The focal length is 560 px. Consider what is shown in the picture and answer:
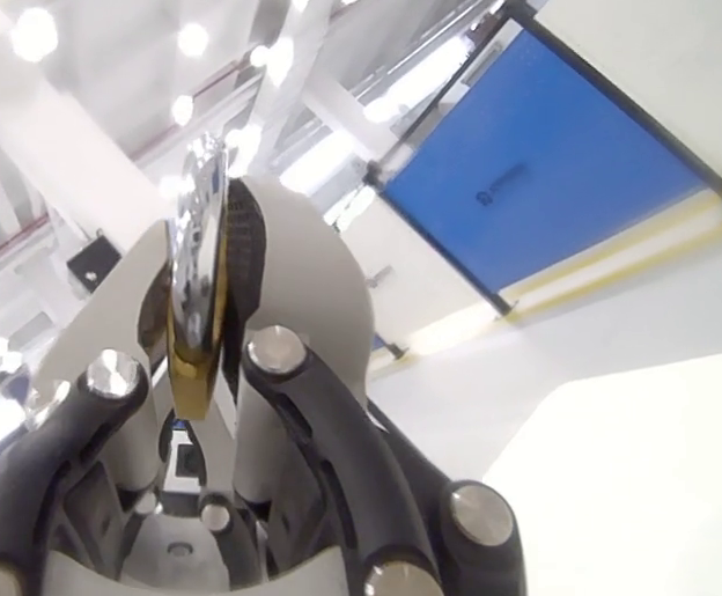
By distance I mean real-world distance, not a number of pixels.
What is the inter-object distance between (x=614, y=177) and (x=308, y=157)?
3.568 m

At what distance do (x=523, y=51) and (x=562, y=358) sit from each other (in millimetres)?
1277

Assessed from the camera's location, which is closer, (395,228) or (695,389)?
(695,389)

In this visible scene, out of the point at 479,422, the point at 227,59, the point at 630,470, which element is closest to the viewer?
the point at 630,470

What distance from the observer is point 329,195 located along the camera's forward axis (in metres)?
5.704

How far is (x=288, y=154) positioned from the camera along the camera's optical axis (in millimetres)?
5688

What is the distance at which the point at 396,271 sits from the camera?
3823mm

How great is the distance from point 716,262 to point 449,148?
1.238m

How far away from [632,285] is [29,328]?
5.098 m

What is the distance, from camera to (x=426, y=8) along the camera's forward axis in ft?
18.208

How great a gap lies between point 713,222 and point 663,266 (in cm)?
24.0

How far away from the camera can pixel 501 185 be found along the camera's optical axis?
294.9cm

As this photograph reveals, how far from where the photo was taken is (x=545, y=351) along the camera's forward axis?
2.809m

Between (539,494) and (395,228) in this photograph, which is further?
(395,228)

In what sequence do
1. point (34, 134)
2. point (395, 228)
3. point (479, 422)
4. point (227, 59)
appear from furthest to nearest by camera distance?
1. point (227, 59)
2. point (395, 228)
3. point (479, 422)
4. point (34, 134)

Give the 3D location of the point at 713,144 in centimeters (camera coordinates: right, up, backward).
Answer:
(126.6, 56.5, -227.3)

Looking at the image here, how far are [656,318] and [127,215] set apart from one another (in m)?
2.048

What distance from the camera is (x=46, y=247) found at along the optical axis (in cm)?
422.5

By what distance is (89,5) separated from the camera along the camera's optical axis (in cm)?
264.6

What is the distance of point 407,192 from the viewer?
11.098 ft

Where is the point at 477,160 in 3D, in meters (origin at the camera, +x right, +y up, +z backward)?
(0.571, 0.687, -2.917)

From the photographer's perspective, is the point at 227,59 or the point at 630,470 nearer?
the point at 630,470

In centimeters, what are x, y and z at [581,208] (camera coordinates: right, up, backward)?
(98.5, 41.5, -279.3)
